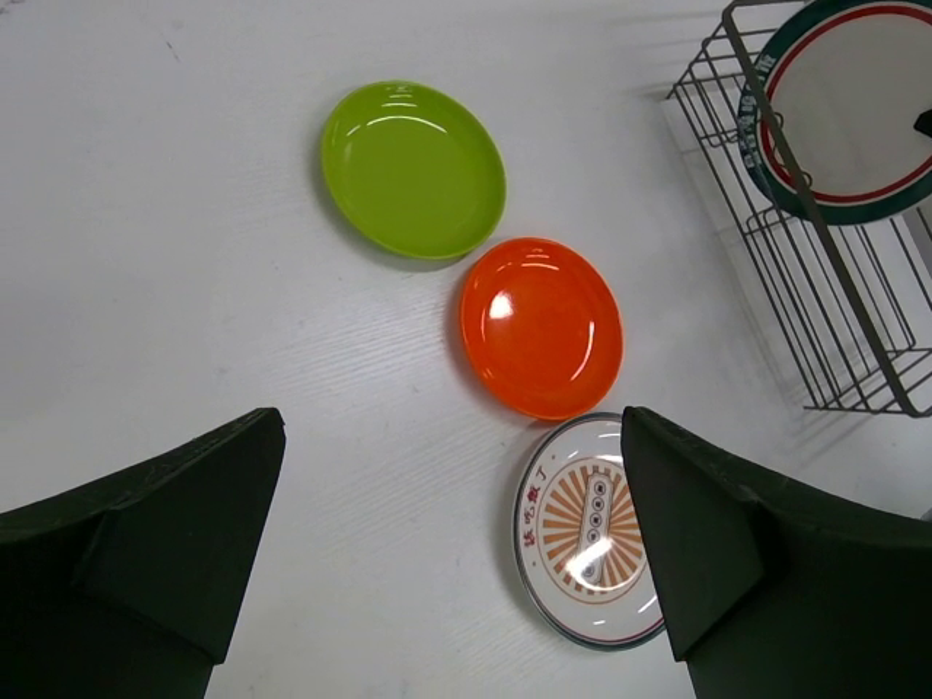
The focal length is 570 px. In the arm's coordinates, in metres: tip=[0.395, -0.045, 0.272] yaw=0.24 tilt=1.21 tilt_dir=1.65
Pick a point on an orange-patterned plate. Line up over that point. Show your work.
Orange-patterned plate: pixel (584, 568)
Where the gripper would land: (313, 483)
Error right in the picture ~ 0.211 m
Error up in the picture ~ -0.060 m
Picture right, in the arm's axes = (cos(yaw), sin(yaw)) = (cos(0.24), sin(0.24)) = (0.971, 0.238)
Picture up, in the arm's axes = (-sin(yaw), cos(yaw)) = (-0.238, 0.971)
Move = error right * picture right + error up * picture up = 0.211 * (0.971, 0.238) + (-0.060) * (-0.238, 0.971) = (0.219, -0.008) m
Goal = tip + move = (0.395, -0.045) + (0.219, -0.008) = (0.614, -0.053) m
Distance to move = sqrt(0.219**2 + (-0.008)**2) = 0.219 m
Lined up before the move (within 0.02 m)? 0.219 >= 0.02, so no
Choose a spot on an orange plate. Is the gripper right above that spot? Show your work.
Orange plate: pixel (539, 312)
Where the gripper would land: (313, 483)
Error right in the picture ~ 0.170 m
Error up in the picture ~ 0.141 m
Picture right, in the arm's axes = (cos(yaw), sin(yaw)) = (cos(0.24), sin(0.24)) = (0.971, 0.238)
Picture up, in the arm's axes = (-sin(yaw), cos(yaw)) = (-0.238, 0.971)
Move = error right * picture right + error up * picture up = 0.170 * (0.971, 0.238) + 0.141 * (-0.238, 0.971) = (0.132, 0.177) m
Goal = tip + move = (0.395, -0.045) + (0.132, 0.177) = (0.527, 0.132) m
Distance to move = sqrt(0.132**2 + 0.177**2) = 0.221 m
Lined up (within 0.02 m)? 0.221 >= 0.02, so no
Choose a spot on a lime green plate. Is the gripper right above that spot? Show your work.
Lime green plate: pixel (412, 163)
Where the gripper would land: (313, 483)
Error right in the picture ~ 0.058 m
Error up in the picture ~ 0.248 m
Picture right, in the arm's axes = (cos(yaw), sin(yaw)) = (cos(0.24), sin(0.24)) = (0.971, 0.238)
Picture up, in the arm's axes = (-sin(yaw), cos(yaw)) = (-0.238, 0.971)
Move = error right * picture right + error up * picture up = 0.058 * (0.971, 0.238) + 0.248 * (-0.238, 0.971) = (-0.003, 0.255) m
Goal = tip + move = (0.395, -0.045) + (-0.003, 0.255) = (0.392, 0.210) m
Distance to move = sqrt((-0.003)**2 + 0.255**2) = 0.255 m
Lined up (within 0.02 m)? 0.255 >= 0.02, so no
